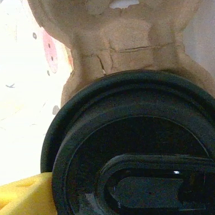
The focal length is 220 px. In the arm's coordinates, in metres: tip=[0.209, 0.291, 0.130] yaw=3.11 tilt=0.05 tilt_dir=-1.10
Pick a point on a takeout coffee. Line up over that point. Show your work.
Takeout coffee: pixel (143, 155)
Going straight down, the gripper lands at: (143, 182)
Gap right in the picture ~ 0.000 m
Gap up in the picture ~ 0.022 m
Picture right, in the arm's axes = (cos(yaw), sin(yaw)) = (cos(3.11), sin(3.11)) = (-1.000, 0.032)
Picture up, in the arm's axes = (-sin(yaw), cos(yaw)) = (-0.032, -1.000)
Move = gap right * picture right + gap up * picture up = 0.000 * (-1.000, 0.032) + 0.022 * (-0.032, -1.000) = (-0.001, -0.022) m
Goal = tip + move = (0.209, 0.291) + (-0.001, -0.022) = (0.208, 0.269) m
Distance to move = sqrt((-0.001)**2 + (-0.022)**2) = 0.022 m
Lined up already (within 0.02 m)? 0.022 >= 0.02, so no
